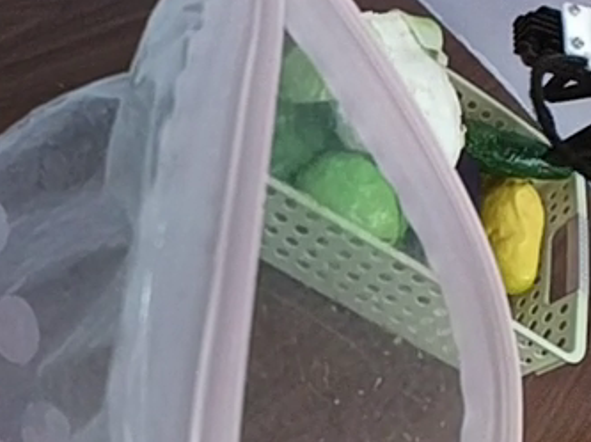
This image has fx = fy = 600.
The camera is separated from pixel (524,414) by 16.7 inches.
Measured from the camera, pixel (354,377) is 15.0 inches away.
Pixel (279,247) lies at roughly 15.0 inches from the camera.
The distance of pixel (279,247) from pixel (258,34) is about 11.1 inches.
